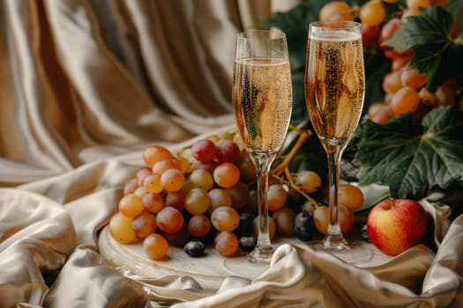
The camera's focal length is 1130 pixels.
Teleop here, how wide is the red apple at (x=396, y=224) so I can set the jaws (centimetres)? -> 6.1 centimetres
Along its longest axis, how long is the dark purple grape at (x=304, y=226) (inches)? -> 1.2 inches
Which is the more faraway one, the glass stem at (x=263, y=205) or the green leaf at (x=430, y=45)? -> the green leaf
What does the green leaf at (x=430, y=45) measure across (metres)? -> 0.082 metres
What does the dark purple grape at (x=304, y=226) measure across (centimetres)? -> 2.0 centimetres
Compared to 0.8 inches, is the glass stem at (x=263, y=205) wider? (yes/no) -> no
